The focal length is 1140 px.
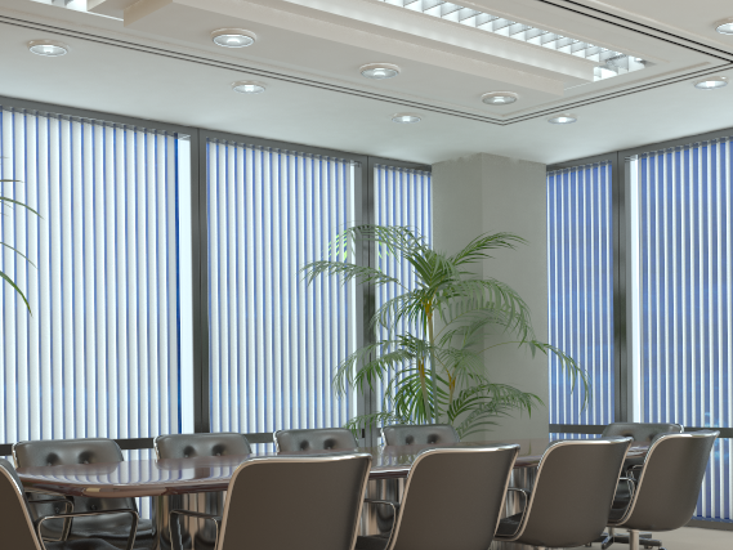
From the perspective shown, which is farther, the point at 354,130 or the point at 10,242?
the point at 354,130

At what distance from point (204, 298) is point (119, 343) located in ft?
2.41

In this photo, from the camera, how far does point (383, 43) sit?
606 centimetres

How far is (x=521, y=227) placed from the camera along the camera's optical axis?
972 centimetres

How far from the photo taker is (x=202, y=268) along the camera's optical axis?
8431mm

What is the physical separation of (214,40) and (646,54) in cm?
259

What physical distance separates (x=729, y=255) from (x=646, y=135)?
1130 mm

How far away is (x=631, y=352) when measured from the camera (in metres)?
9.28

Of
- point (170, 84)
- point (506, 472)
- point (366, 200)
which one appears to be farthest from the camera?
point (366, 200)

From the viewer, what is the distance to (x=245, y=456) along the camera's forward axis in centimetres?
612

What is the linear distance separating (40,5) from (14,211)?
7.24 ft

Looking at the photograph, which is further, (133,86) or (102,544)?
(133,86)

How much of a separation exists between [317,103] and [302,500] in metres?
4.00

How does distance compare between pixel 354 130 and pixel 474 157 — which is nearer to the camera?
pixel 354 130

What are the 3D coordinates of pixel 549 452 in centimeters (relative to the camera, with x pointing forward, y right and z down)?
(536, 87, 85)

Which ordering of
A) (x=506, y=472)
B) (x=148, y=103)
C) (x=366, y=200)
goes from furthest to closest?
(x=366, y=200), (x=148, y=103), (x=506, y=472)

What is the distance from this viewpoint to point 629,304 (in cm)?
931

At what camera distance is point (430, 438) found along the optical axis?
25.8ft

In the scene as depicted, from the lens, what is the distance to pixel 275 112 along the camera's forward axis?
8.09 m

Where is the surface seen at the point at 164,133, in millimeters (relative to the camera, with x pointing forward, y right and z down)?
(8408, -1463, -1015)

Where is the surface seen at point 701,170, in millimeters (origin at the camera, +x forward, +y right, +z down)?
(8928, 2609, -806)

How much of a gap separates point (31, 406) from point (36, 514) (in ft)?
6.22

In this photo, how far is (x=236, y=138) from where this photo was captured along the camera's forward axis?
28.6ft
